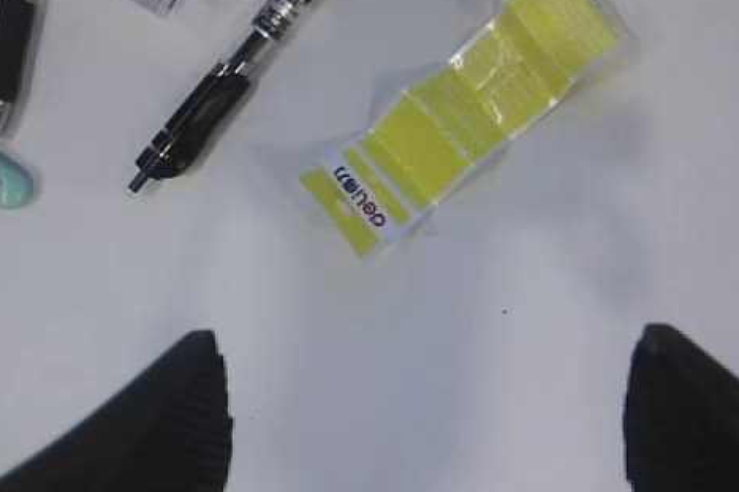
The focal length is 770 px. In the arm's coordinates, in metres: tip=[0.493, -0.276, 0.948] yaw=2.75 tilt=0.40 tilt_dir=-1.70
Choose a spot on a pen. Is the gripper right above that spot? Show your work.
Pen: pixel (184, 136)
Spot straight below the gripper: (461, 238)
Offset right in the picture: about -0.101 m
Offset up in the picture: about 0.037 m
Picture right, in the arm's axes = (cos(yaw), sin(yaw)) = (cos(2.75), sin(2.75)) = (-0.924, 0.382)
Picture up, in the arm's axes = (-sin(yaw), cos(yaw)) = (-0.382, -0.924)
Move = offset right * picture right + offset up * picture up = -0.101 * (-0.924, 0.382) + 0.037 * (-0.382, -0.924) = (0.079, -0.073) m
Goal = tip + move = (0.493, -0.276) + (0.079, -0.073) = (0.572, -0.349) m
Distance to move = sqrt(0.079^2 + (-0.073)^2) = 0.108 m
Lined up (within 0.02 m)? 0.108 >= 0.02, so no
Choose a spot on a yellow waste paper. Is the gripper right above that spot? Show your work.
Yellow waste paper: pixel (554, 30)
Spot straight below the gripper: (461, 238)
Offset right in the picture: about 0.031 m
Offset up in the picture: about 0.071 m
Picture right, in the arm's axes = (cos(yaw), sin(yaw)) = (cos(2.75), sin(2.75)) = (-0.924, 0.382)
Picture up, in the arm's axes = (-sin(yaw), cos(yaw)) = (-0.382, -0.924)
Move = offset right * picture right + offset up * picture up = 0.031 * (-0.924, 0.382) + 0.071 * (-0.382, -0.924) = (-0.056, -0.054) m
Goal = tip + move = (0.493, -0.276) + (-0.056, -0.054) = (0.437, -0.330) m
Distance to move = sqrt((-0.056)^2 + (-0.054)^2) = 0.078 m
Lined up (within 0.02 m)? 0.078 >= 0.02, so no
